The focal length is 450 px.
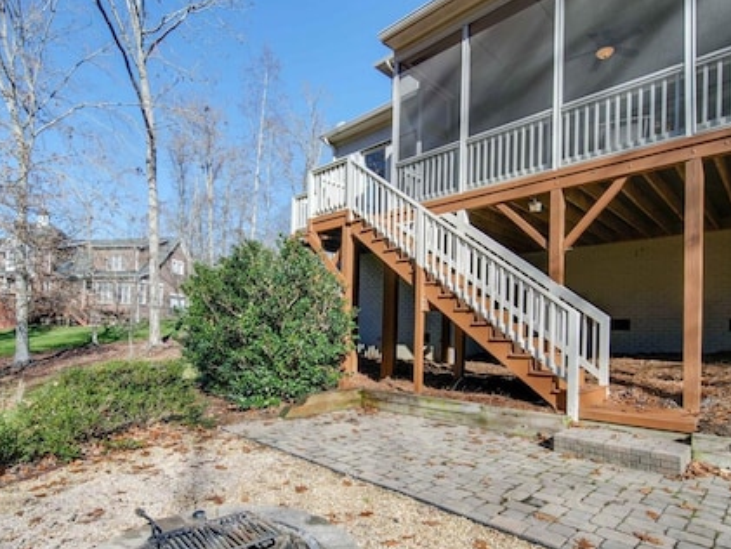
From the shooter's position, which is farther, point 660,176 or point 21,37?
point 21,37

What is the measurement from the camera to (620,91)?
6.67m

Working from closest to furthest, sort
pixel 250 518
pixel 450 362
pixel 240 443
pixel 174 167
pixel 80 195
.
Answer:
pixel 250 518 → pixel 240 443 → pixel 450 362 → pixel 80 195 → pixel 174 167

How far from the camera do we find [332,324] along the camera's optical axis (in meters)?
7.22

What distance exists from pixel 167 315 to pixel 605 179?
29.3m

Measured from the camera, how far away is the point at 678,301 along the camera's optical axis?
9.50m

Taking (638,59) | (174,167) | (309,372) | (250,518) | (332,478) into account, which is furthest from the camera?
(174,167)

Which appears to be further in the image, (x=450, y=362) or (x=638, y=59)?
(x=450, y=362)

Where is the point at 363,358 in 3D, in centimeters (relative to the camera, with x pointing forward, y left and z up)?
(1191, 5, -232)

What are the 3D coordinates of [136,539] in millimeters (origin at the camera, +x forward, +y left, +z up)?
(2146, 1172, -1359)

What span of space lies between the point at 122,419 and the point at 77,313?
33.3 feet

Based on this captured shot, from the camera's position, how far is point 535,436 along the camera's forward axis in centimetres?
518

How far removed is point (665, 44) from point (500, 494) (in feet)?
26.4

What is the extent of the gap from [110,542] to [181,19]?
1520 centimetres

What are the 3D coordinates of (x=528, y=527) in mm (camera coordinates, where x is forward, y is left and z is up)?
(2891, -1111, -1726)

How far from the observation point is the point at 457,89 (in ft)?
34.8

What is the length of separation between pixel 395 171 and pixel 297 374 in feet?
16.1

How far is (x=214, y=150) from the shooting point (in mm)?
25665

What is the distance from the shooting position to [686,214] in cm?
564

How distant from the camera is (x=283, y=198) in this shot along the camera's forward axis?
27078 millimetres

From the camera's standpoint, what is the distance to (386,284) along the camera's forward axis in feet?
29.4

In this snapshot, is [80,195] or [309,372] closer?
[309,372]

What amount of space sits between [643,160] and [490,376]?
4109mm
